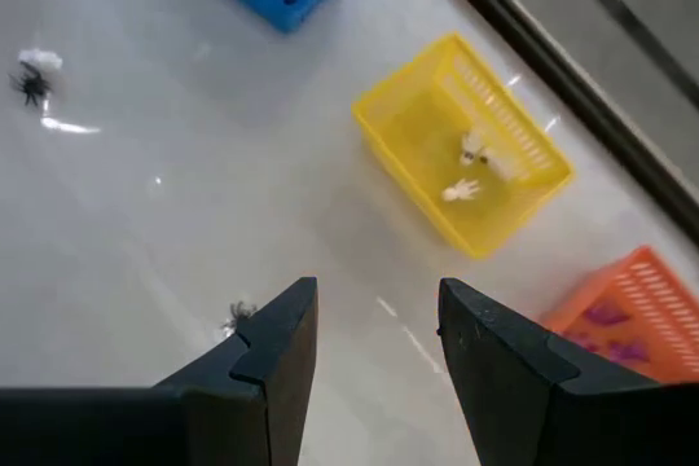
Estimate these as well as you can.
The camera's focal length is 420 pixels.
I'm trying to aim at the blue basket located at (x=291, y=18) — tell me the sideways and up/down shift.
0.058 meters left; 0.099 meters up

From the wrist camera view, is the orange basket located at (x=633, y=317) on the gripper's left side? (Y/N)
N

The gripper should point straight at the yellow basket located at (x=444, y=97). How far must it move in each in-plane direction?
0.076 meters right; 0.036 meters up

What's the distance to the blue basket located at (x=291, y=18) from the camera position?
roughly 0.348 meters

Please say distance from gripper finger tip until the spider located at (x=33, y=84).
roughly 0.389 meters

